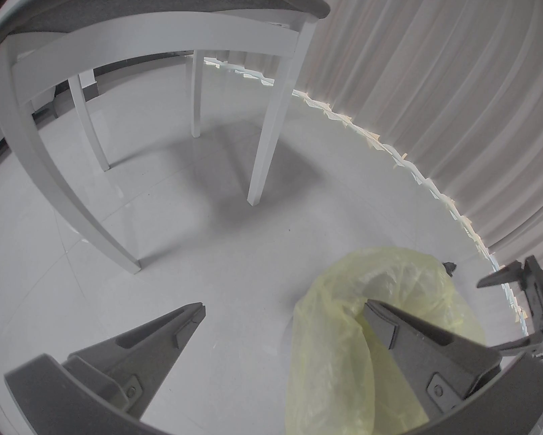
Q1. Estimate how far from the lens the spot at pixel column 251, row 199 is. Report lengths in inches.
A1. About 18.2 inches.

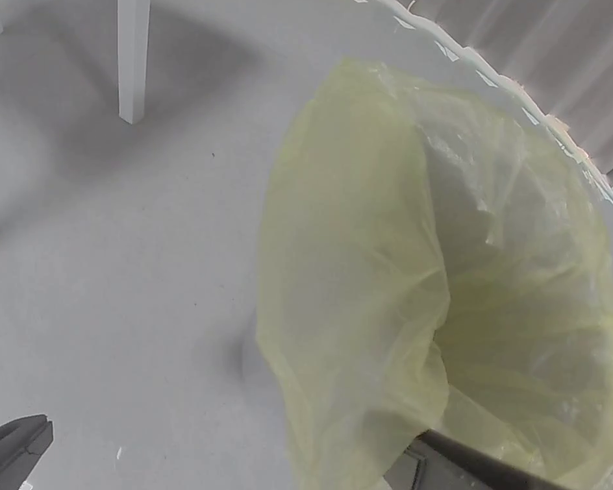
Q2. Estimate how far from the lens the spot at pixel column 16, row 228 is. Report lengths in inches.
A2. About 10.7 inches.

